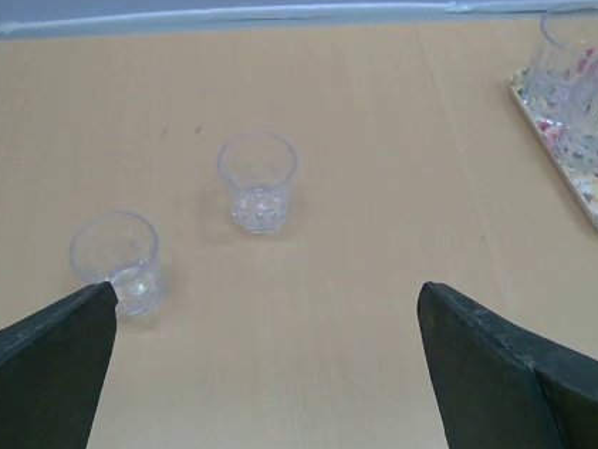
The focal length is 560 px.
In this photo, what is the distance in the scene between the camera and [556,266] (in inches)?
18.69

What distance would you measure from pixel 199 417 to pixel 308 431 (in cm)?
8.0

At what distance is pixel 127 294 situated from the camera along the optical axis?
44.3 cm

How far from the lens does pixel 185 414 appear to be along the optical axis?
39.9cm

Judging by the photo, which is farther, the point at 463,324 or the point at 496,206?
the point at 496,206

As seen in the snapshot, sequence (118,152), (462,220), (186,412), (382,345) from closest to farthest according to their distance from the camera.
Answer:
(186,412), (382,345), (462,220), (118,152)

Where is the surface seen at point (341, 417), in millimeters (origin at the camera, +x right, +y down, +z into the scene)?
(31, 139, 400)

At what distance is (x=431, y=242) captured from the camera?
19.14 inches

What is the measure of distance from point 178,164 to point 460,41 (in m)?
0.353

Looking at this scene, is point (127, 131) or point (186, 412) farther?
point (127, 131)

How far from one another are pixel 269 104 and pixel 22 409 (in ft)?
1.658

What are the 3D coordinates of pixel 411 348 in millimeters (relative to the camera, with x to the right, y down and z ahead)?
(87, 96, 431)

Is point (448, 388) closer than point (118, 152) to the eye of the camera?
Yes

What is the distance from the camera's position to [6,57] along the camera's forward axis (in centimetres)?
61.3

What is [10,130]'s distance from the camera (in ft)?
1.811

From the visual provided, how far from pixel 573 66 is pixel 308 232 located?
0.981 ft

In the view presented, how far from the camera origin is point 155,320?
0.439 m

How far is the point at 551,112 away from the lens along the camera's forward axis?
56.1 centimetres

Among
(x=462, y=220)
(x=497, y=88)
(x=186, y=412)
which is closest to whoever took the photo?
(x=186, y=412)

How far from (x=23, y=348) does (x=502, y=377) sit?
0.276ft

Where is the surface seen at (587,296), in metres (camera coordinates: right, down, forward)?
(0.238, 0.059, 0.459)

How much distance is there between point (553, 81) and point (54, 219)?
1.604ft

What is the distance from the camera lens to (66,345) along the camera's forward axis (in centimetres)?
11.7
